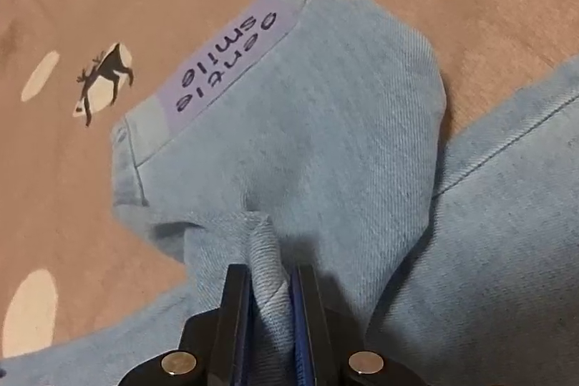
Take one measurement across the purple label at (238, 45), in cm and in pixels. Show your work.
Real span ≈ 8.8 cm
Edge pixels: (165, 111), (285, 3)
Span in the image = √((285 - 165)² + (111 - 3)²) = 161 px
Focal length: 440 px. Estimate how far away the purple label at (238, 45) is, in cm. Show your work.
Distance from the camera = focal length × real span / span in the image = 440 × 8.8 / 161 = 24.0 cm
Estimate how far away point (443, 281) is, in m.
0.118
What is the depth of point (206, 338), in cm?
9.2
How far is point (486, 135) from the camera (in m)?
0.131
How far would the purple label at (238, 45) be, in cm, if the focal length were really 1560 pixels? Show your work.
Distance from the camera = focal length × real span / span in the image = 1560 × 8.8 / 161 = 85.3 cm
